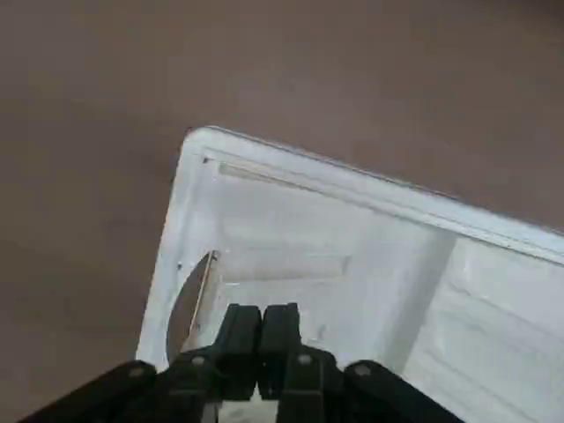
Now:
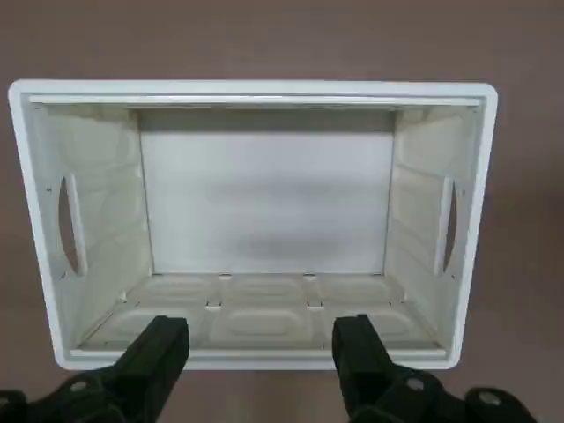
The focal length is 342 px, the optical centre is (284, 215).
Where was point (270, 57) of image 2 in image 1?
[421, 135]
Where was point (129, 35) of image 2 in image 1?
[274, 62]
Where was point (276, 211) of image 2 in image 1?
[375, 305]
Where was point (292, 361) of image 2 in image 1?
out of view
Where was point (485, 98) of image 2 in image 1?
out of view
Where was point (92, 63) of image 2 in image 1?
[221, 79]
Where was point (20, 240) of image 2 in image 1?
[65, 248]
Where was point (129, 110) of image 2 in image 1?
hidden
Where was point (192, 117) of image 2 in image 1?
hidden
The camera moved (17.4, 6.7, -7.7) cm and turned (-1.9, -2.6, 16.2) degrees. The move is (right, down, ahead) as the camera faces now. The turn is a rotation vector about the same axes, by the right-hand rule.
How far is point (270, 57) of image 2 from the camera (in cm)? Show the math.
Match in image 1: (421, 135)
Lens distortion: small
Corrected for the turn = (421, 135) rotated by (1.9, 2.6, -16.2) degrees = (410, 83)
Disparity in x = 410 - 270 = 140 px
Pixels from centre = 410 - 284 = 126 px
Depth = (focal length * move right - pixels from centre * move ahead) / disparity = (342 * 17.4 - 126 * (-7.7)) / 140 = (5950.8 - (-970.2)) / 140 = 6921 / 140 = 49.4 cm
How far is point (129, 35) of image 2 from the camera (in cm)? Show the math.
Match in image 1: (274, 62)
Lens distortion: small
Corrected for the turn = (274, 62) rotated by (1.9, 2.6, -16.2) degrees = (245, 56)
Disparity in x = 245 - 129 = 116 px
Pixels from centre = 245 - 284 = -39 px
Depth = (focal length * move right - pixels from centre * move ahead) / disparity = (342 * 17.4 - (-39) * (-7.7)) / 116 = (5950.8 - 300.3) / 116 = 5650.5 / 116 = 48.7 cm
